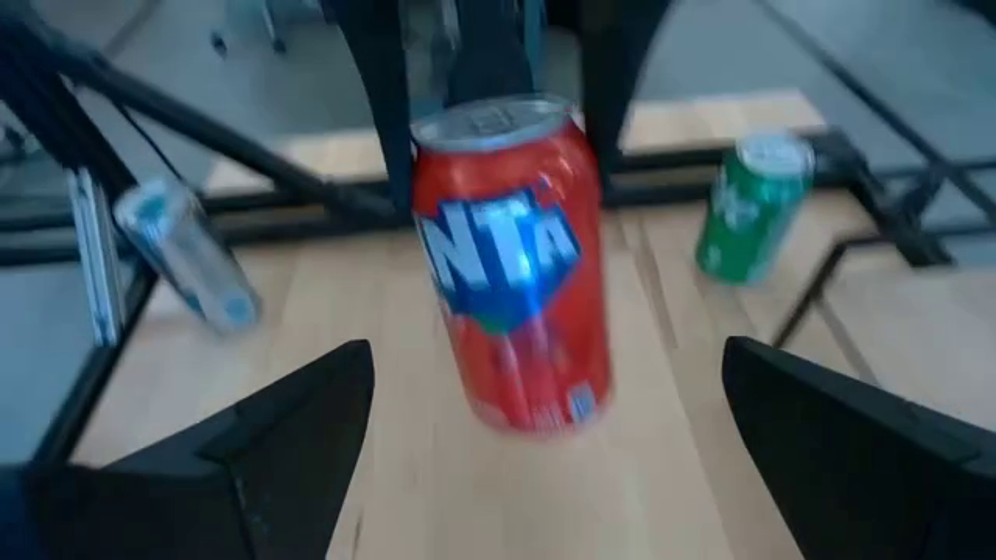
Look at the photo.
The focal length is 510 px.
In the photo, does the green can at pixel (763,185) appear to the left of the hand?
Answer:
no
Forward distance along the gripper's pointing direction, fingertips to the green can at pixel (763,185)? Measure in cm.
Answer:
27.3 cm
